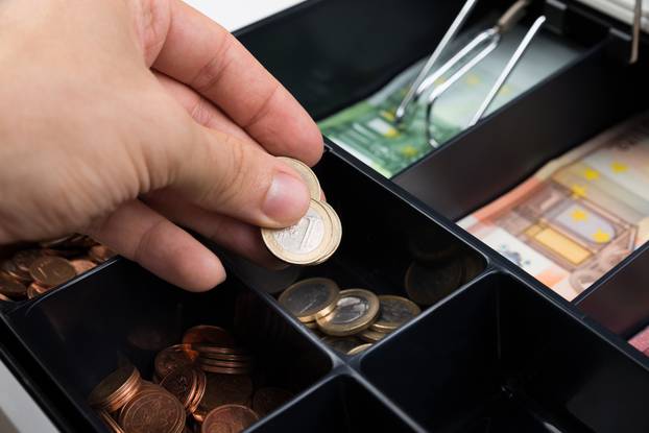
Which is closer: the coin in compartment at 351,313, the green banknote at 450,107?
the coin in compartment
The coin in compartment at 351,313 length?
2.2 centimetres
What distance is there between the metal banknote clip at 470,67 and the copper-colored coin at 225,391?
18.8 centimetres
